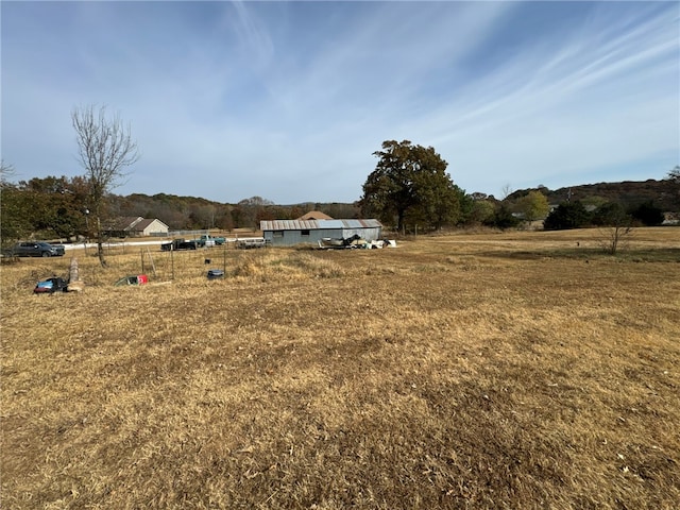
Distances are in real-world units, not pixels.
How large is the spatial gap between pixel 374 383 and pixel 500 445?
148cm

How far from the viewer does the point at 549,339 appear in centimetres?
512

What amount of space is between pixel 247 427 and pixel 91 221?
16456 millimetres

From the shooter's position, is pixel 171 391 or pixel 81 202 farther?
pixel 81 202

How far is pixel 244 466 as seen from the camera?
8.17ft

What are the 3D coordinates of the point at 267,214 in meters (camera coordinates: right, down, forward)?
(-17.76, -9.98, 74.88)

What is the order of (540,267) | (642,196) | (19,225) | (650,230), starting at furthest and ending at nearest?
1. (642,196)
2. (650,230)
3. (19,225)
4. (540,267)

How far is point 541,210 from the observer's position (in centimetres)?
5494

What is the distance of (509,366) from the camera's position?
4.19 meters

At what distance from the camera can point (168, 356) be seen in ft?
15.1

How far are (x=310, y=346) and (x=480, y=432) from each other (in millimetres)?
2754

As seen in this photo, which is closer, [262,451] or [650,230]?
[262,451]

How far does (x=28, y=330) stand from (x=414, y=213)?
38.0m

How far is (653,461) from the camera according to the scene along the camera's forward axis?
249 centimetres

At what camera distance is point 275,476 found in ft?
7.86

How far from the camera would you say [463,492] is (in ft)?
7.32

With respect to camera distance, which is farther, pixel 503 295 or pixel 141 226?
pixel 141 226

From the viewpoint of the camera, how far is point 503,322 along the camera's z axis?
6.01 metres

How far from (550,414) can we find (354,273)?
9.42 metres

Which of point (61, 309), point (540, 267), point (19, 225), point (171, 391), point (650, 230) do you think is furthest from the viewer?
point (650, 230)

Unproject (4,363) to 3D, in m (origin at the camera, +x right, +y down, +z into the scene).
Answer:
(-4.71, 1.53, 4.31)

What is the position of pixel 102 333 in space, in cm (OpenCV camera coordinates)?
(-431, 142, 557)

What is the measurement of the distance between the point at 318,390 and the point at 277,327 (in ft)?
7.99
